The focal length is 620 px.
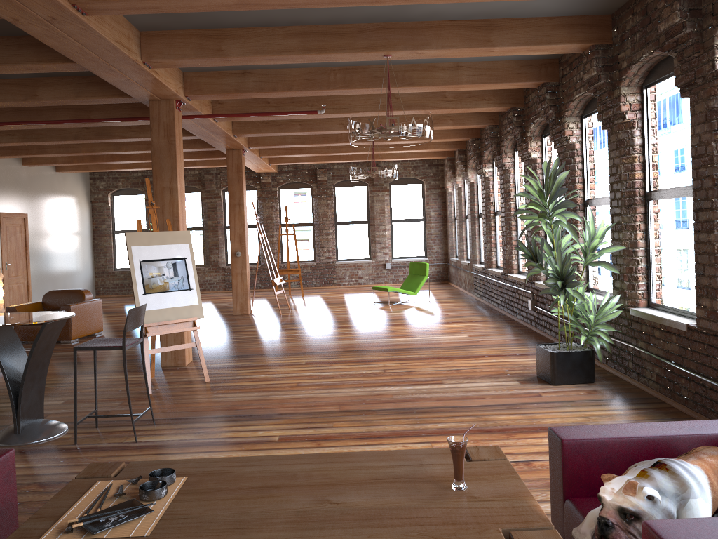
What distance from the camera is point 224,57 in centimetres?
570

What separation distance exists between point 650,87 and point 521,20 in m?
1.30

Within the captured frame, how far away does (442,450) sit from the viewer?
2.62 meters

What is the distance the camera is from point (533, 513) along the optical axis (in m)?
2.03

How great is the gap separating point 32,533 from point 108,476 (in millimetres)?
479

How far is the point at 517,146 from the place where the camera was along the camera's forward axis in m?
9.07

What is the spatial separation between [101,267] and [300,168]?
5.86 m

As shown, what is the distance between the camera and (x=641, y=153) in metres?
5.64

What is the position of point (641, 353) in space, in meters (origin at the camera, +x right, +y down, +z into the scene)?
(2.50, 0.99, 5.48)

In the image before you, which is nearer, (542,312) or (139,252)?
(139,252)

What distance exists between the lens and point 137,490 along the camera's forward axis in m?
2.34

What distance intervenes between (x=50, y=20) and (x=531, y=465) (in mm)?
4463

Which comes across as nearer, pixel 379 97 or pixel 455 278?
pixel 379 97

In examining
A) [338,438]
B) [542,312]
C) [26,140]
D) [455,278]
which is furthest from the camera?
[455,278]

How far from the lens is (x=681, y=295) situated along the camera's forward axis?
16.8 ft

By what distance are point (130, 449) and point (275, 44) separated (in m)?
3.63

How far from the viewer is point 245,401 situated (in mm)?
5595

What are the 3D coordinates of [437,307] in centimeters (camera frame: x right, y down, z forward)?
(148, 124, 1164)

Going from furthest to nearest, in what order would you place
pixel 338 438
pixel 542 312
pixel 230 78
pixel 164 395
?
pixel 542 312 > pixel 230 78 > pixel 164 395 > pixel 338 438

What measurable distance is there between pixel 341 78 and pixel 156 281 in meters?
3.06

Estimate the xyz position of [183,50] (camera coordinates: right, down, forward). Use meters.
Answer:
(-1.61, -1.74, 5.69)

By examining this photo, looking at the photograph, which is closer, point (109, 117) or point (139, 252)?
point (139, 252)

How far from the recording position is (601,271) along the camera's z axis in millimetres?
6736
